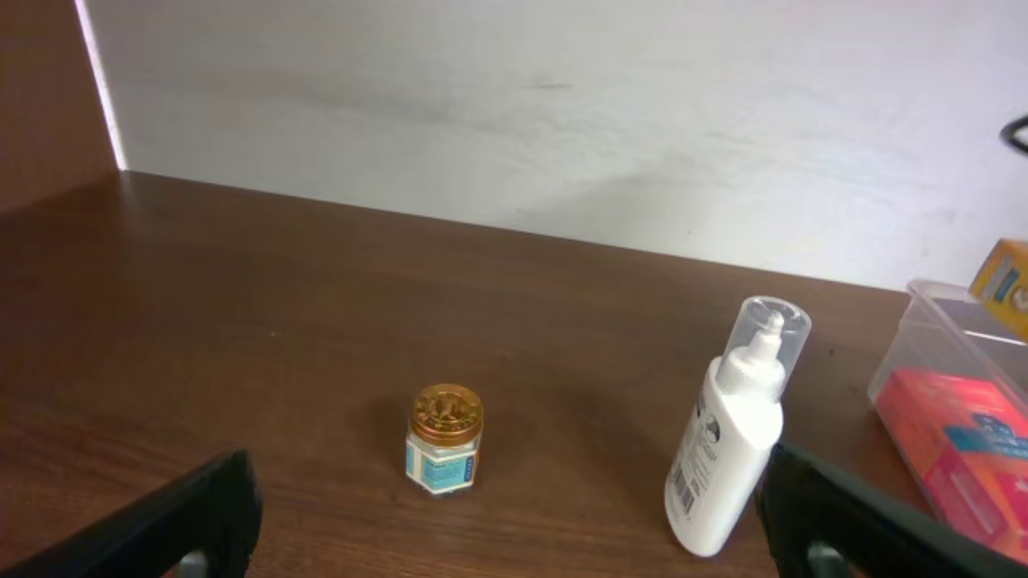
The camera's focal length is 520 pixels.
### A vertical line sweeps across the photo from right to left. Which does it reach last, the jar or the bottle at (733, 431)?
the jar

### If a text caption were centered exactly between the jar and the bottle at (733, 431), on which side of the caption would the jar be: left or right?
left

